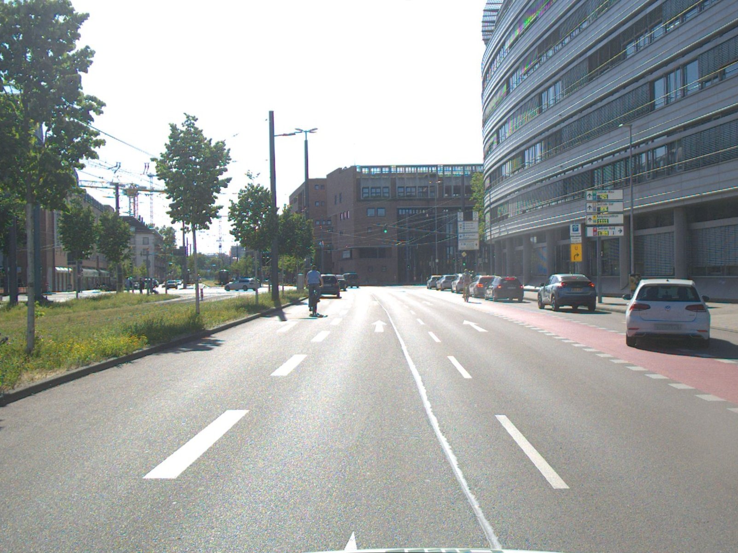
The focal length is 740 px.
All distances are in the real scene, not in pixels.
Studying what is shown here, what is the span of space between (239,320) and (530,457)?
17372 mm

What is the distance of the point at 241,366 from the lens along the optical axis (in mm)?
12769

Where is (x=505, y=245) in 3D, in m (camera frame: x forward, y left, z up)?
(78.09, -14.48, 3.07)

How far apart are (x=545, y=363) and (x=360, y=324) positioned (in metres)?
10.3

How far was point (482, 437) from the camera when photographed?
721cm

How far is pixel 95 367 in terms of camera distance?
465 inches

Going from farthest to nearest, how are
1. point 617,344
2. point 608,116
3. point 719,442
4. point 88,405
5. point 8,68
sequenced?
point 608,116 → point 617,344 → point 8,68 → point 88,405 → point 719,442

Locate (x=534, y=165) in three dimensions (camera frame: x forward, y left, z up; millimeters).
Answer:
(54498, -12272, 7819)

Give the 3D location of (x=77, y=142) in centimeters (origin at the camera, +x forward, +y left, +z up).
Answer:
(1289, 494, 218)

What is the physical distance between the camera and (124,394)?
9.84 meters

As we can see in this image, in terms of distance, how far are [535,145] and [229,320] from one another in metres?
37.3

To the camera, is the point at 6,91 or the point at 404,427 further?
the point at 6,91

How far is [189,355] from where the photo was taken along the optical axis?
46.9 ft

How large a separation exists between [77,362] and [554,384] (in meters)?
7.28

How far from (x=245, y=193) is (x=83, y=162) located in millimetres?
22422

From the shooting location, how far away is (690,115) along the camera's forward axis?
1303 inches

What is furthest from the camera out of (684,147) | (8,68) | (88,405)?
(684,147)

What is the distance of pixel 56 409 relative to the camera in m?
8.80

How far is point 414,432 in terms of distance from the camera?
740 cm

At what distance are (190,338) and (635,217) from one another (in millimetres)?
30851

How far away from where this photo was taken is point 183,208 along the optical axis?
2333 cm

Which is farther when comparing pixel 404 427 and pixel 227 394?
pixel 227 394

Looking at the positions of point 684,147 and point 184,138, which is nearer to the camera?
point 184,138
